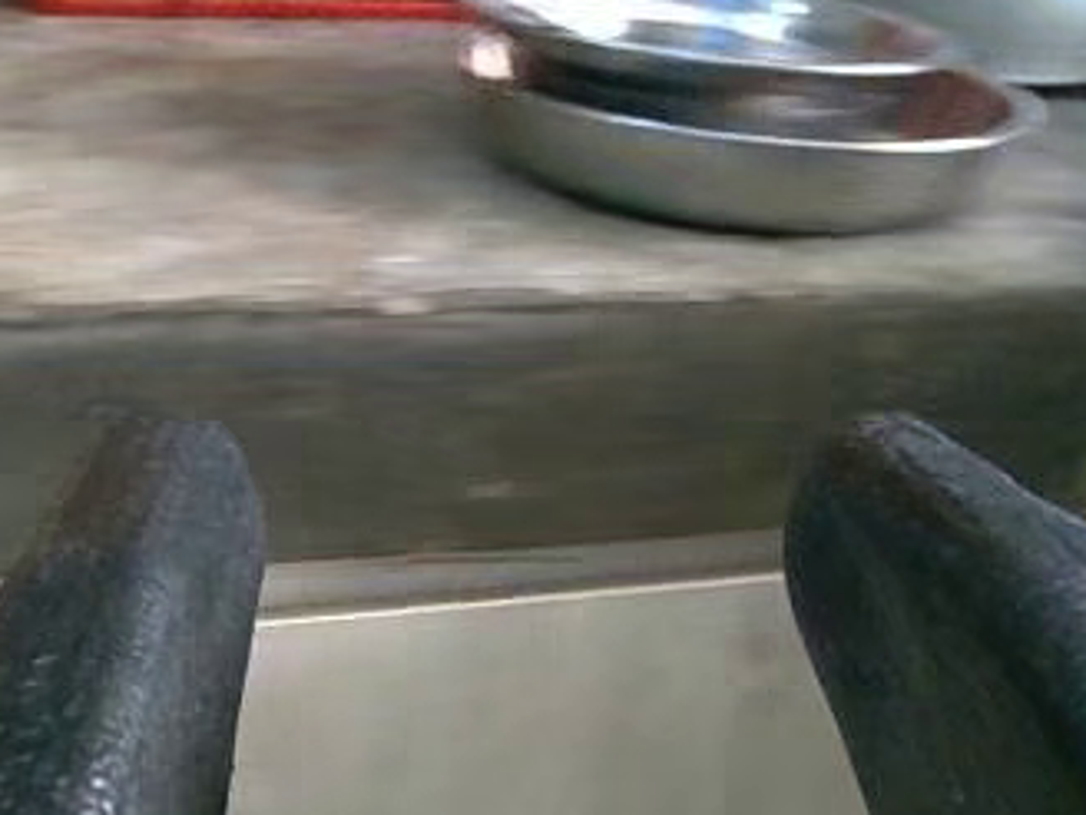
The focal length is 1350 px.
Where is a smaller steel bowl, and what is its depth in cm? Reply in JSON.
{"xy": [630, 51], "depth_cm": 36.9}
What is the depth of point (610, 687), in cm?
40.1
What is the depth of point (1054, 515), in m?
0.08
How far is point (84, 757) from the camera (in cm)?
6.2
